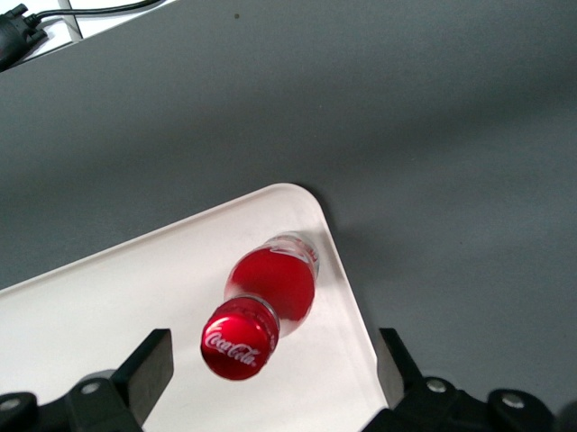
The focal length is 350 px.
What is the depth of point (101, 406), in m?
0.087
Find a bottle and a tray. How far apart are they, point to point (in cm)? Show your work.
Bottle: pixel (269, 288), depth ≈ 17.9 cm
Tray: pixel (75, 319), depth ≈ 32.3 cm
Offset across the image ≈ 20.1 cm
Depth offset = 32.3 - 17.9 = 14.4 cm
Distance = sqrt(offset across the image^2 + depth offset^2) = sqrt(20.1^2 + 14.4^2) = 24.7 cm
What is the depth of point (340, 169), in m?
0.302
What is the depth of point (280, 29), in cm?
30.1
